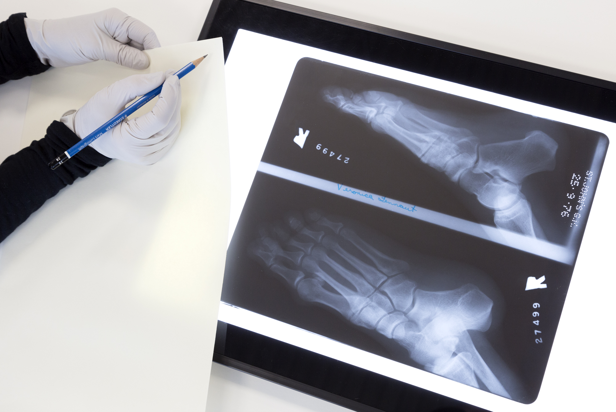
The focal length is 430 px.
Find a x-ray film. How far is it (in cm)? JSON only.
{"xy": [415, 227], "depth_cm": 37.9}
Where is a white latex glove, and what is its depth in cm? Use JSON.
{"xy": [92, 39], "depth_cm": 40.4}
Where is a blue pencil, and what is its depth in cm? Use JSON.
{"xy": [119, 117], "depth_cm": 37.4}
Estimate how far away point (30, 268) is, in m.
0.395
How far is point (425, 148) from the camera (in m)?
0.395
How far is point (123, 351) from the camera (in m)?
0.376
